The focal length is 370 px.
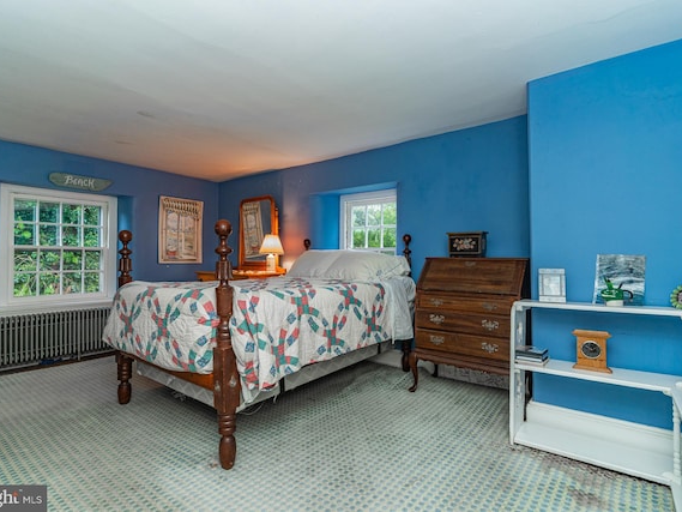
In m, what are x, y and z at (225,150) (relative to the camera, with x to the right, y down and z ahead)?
(-1.22, -1.12, 3.91)

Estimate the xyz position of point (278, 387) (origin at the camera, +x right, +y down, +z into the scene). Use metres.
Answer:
(-0.40, 0.85, 2.36)

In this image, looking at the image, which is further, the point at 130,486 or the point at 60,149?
the point at 60,149

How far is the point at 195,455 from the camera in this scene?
203cm

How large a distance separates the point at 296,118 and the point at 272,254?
2.01 metres

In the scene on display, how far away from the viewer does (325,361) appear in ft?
9.02

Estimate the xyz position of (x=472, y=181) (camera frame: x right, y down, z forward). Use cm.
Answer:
(119, -67, 326)

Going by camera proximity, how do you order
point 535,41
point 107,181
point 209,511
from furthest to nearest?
point 107,181, point 535,41, point 209,511

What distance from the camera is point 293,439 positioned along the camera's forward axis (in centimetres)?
219

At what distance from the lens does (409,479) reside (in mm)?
1773

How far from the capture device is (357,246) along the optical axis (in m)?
4.37

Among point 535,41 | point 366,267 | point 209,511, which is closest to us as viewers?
point 209,511

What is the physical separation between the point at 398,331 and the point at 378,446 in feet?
4.08

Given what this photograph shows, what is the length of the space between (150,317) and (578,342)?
8.34ft

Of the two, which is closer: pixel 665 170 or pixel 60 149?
pixel 665 170

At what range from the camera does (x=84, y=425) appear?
239 centimetres

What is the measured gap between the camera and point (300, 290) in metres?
2.43

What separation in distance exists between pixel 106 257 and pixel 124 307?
2472 millimetres

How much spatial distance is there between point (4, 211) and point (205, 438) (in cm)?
346

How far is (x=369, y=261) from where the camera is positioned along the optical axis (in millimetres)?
3380

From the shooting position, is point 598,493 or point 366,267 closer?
point 598,493

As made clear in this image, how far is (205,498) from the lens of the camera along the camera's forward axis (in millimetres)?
1650

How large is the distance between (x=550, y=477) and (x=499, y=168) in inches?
90.3
